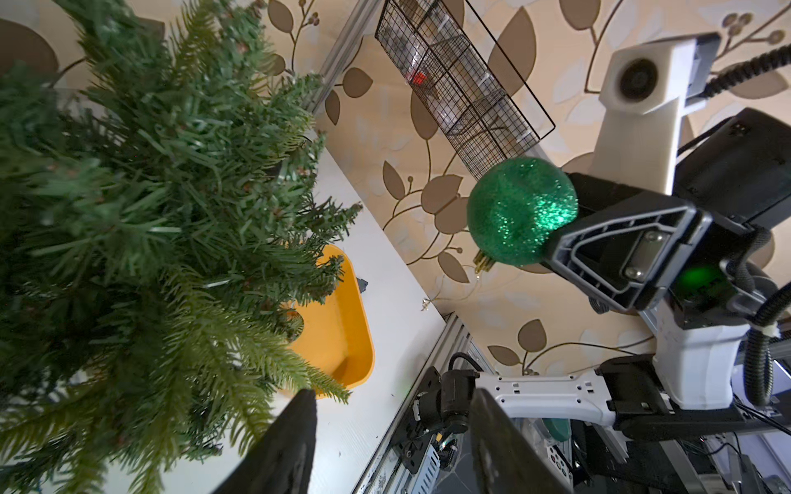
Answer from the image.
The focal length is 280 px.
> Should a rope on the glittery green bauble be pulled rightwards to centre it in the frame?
no
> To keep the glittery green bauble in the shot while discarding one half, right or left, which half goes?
left
